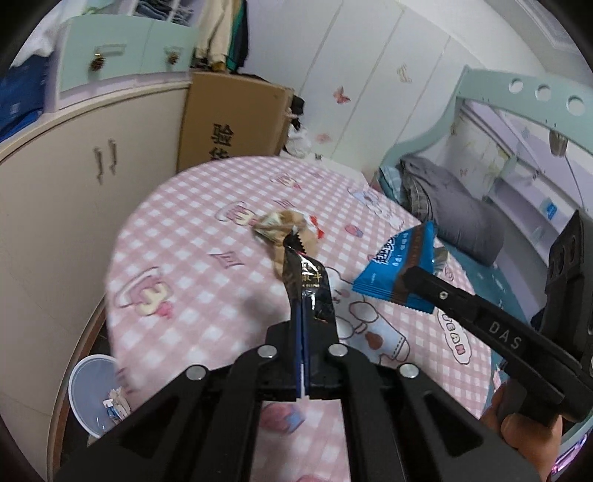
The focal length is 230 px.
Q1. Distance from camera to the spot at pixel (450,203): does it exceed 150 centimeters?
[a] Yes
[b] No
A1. [b]

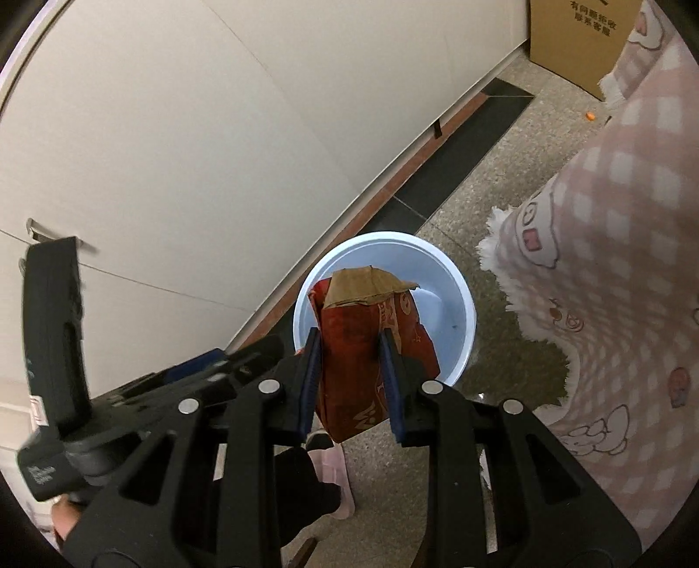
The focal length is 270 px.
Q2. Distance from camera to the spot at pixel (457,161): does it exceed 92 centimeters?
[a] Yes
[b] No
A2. [b]

